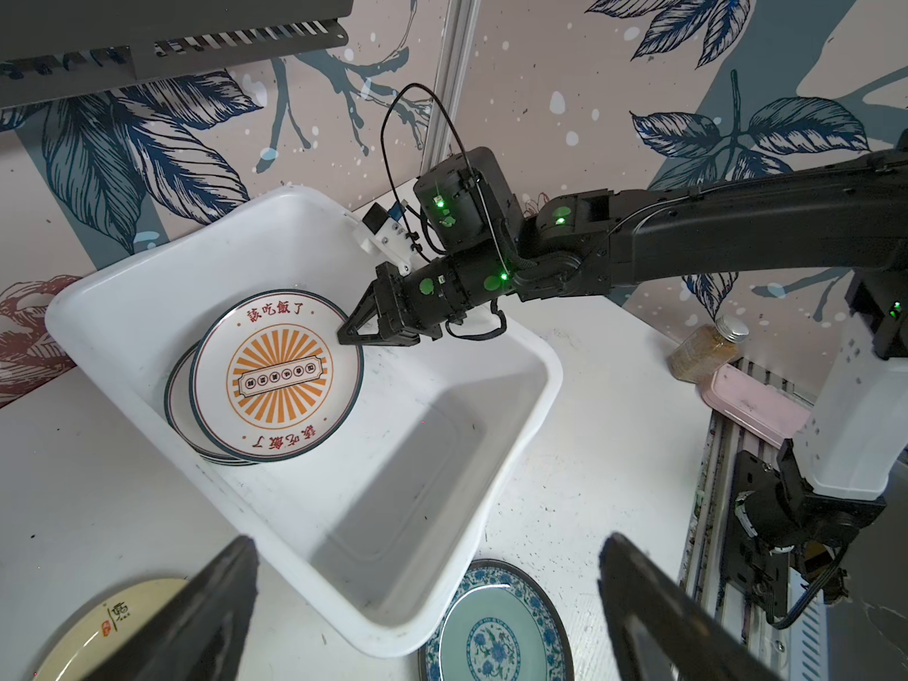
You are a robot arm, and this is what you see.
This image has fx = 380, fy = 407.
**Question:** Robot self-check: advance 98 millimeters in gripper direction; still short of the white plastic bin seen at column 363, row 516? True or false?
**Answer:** True

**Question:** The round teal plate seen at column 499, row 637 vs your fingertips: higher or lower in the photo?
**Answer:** In the photo, the round teal plate seen at column 499, row 637 appears lower than the fingertips.

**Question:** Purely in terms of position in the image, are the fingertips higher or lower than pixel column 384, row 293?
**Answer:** The fingertips are lower in the image.

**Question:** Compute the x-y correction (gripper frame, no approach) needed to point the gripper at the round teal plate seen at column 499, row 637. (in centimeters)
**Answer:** It's 7.5 centimeters to the right and 33.7 centimeters down.

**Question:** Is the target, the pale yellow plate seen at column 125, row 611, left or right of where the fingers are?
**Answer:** I'm going with left.

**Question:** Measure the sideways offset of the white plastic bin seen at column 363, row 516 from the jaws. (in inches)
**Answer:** 2.6 inches to the left.

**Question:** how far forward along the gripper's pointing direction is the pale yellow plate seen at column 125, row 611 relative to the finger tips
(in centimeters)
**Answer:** Approx. 14.0 centimeters.

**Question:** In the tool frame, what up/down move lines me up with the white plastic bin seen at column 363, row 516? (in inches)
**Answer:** Move 10.7 inches down.

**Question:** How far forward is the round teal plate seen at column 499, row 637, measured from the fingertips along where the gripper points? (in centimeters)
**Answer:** Close to 15.2 centimeters.

